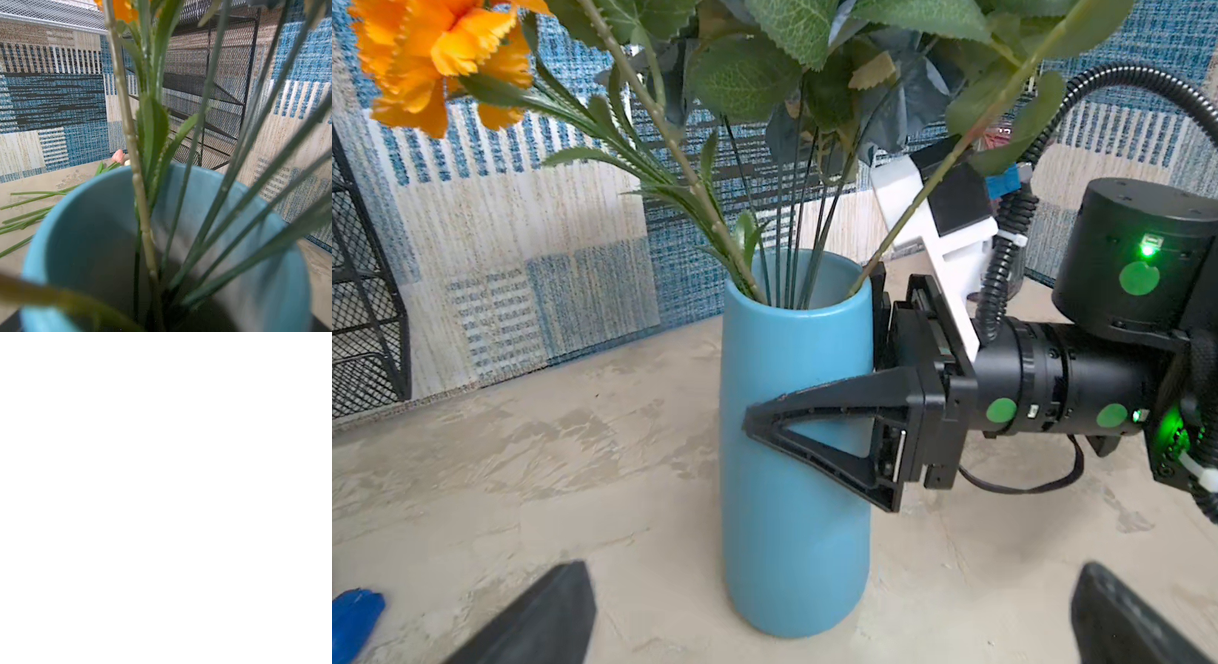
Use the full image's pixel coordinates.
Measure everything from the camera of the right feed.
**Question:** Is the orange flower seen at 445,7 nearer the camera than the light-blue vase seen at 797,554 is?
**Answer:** yes

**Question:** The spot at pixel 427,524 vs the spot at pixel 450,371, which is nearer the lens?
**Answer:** the spot at pixel 427,524

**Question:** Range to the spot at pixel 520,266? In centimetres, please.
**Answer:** 54.7cm

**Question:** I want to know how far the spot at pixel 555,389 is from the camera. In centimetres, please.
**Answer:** 53.8cm

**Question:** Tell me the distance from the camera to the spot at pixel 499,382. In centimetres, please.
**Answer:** 58.1cm

